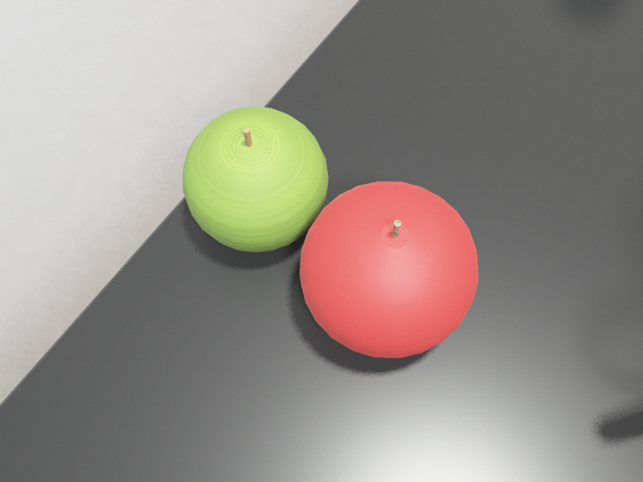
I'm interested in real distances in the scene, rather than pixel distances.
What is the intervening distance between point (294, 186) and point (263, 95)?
0.940 m

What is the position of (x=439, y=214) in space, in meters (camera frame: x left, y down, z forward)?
(-0.043, -0.010, 0.257)

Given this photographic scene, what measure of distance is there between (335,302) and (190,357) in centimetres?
7.9

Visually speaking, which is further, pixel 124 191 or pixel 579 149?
pixel 124 191

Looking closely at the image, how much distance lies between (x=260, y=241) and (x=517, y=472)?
0.137 meters

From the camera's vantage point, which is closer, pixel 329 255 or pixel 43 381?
pixel 329 255

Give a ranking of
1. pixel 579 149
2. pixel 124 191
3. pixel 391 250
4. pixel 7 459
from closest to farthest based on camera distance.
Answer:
pixel 391 250 → pixel 7 459 → pixel 579 149 → pixel 124 191

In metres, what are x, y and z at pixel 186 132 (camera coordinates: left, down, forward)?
(0.198, -0.159, 1.033)

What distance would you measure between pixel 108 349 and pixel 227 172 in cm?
9.5

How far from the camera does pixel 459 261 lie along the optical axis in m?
0.253

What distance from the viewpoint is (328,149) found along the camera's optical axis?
0.338 meters

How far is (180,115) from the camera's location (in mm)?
990

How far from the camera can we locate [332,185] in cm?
33.0

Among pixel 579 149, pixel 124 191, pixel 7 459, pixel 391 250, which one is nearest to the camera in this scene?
pixel 391 250

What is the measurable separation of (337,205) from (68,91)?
59.3cm

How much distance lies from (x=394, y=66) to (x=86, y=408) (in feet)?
0.716

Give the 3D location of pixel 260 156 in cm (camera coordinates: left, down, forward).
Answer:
(2.3, -3.3, 27.2)

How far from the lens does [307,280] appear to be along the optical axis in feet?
0.866

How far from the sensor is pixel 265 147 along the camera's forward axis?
10.76 inches

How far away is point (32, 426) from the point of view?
0.286 meters

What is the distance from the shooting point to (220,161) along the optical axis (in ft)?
0.894

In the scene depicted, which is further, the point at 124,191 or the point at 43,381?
the point at 124,191

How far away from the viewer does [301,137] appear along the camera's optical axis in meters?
0.283
